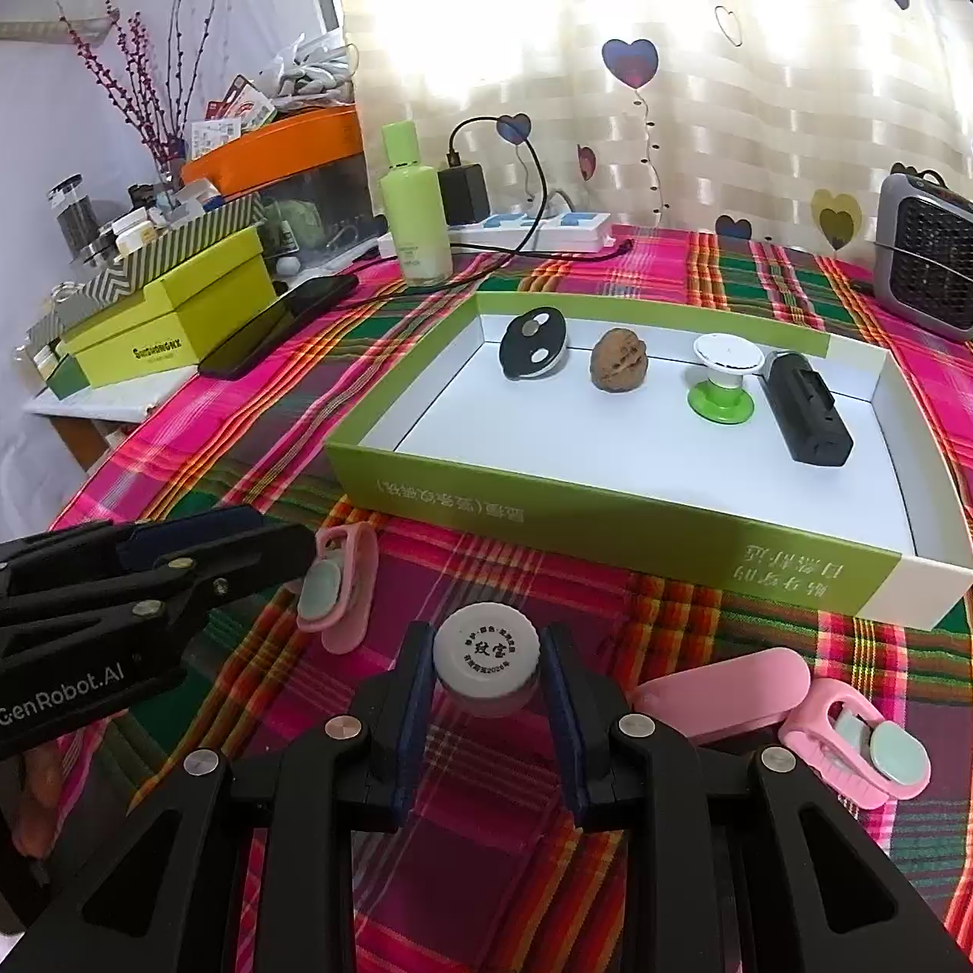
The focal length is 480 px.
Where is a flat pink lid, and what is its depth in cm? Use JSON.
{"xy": [725, 694], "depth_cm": 10.0}
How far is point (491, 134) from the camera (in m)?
0.459
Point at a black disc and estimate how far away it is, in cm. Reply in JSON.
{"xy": [533, 342], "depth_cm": 23.3}
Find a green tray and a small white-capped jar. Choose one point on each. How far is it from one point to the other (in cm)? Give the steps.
Green tray: at (641, 532), depth ≈ 13.7 cm
Small white-capped jar: at (484, 654), depth ≈ 11.1 cm
Difference across the image ≈ 5.5 cm
Depth difference = 13.7 − 11.1 = 2.6 cm
Total distance = √(difference across the image² + depth difference²) = √(5.5² + 2.6²) = 6.1 cm
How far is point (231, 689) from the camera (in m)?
0.148
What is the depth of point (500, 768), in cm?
11.9
